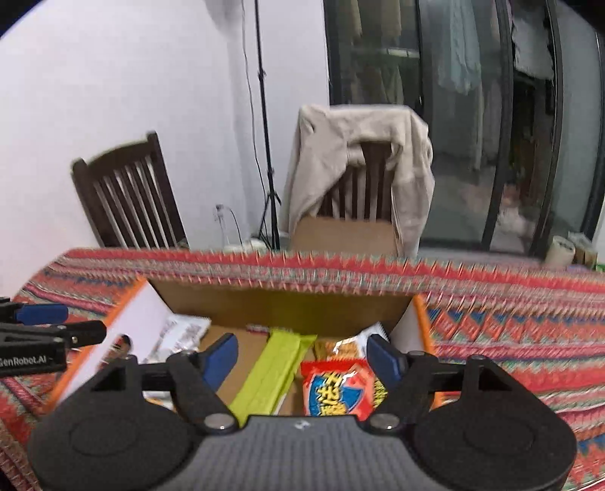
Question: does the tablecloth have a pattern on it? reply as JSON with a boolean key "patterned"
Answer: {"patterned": true}

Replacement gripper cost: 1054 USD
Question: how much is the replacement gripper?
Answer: The replacement gripper costs 1054 USD.

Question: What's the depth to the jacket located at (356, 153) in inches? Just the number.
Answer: 38.1

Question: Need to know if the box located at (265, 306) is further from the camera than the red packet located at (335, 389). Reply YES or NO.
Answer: YES

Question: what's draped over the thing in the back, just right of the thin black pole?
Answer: a beige jacket

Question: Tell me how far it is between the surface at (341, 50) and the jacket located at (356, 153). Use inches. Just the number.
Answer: 41.4

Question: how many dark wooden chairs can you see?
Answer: There are two dark wooden chairs.

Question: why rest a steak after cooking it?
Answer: Resting lets the juices settle back into the meat so fewer run out when you cut it.

